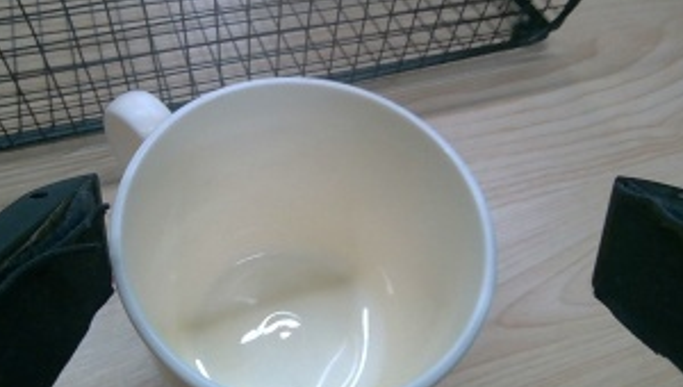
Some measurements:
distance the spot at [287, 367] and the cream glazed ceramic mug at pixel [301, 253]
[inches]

1.5 inches.

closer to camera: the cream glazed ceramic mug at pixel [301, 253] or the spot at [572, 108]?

The cream glazed ceramic mug at pixel [301, 253].

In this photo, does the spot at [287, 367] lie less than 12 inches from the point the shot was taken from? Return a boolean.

True

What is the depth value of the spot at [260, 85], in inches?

4.8 inches.

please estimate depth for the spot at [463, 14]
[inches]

11.8 inches.

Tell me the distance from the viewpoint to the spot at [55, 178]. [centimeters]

20.1 centimeters.

